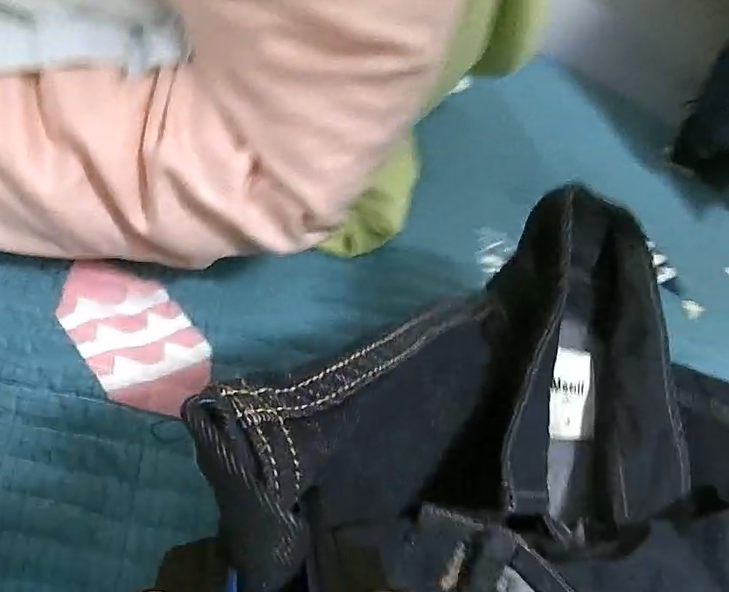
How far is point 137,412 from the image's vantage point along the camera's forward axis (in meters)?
0.230

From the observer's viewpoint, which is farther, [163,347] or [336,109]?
[163,347]

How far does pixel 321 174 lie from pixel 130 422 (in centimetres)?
14.1

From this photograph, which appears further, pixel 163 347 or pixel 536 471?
pixel 163 347

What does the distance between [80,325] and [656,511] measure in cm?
31.1

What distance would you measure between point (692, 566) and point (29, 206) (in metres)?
0.374

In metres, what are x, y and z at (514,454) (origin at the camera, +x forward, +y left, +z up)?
(0.186, -0.056, -0.056)

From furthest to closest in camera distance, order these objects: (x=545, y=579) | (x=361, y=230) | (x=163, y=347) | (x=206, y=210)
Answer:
(x=361, y=230), (x=163, y=347), (x=206, y=210), (x=545, y=579)

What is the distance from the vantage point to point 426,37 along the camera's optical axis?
20.5cm

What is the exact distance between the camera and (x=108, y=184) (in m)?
0.201

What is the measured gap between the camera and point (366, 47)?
195 mm

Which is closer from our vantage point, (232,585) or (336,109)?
(232,585)

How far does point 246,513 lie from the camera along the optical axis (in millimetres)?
87

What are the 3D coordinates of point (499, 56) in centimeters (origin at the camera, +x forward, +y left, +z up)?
(39.7, -11.5, 19.5)

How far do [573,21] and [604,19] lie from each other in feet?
0.185

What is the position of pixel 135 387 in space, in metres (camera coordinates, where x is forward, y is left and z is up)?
(0.236, 0.109, -0.042)

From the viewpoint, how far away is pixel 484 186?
465mm

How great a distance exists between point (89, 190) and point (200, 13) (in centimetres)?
8.7

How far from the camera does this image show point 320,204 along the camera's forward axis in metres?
0.232

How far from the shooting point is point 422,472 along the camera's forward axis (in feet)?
0.597

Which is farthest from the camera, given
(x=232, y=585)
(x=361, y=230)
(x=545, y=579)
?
(x=361, y=230)

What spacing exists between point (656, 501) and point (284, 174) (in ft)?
0.782

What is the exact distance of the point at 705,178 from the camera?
66.8 centimetres
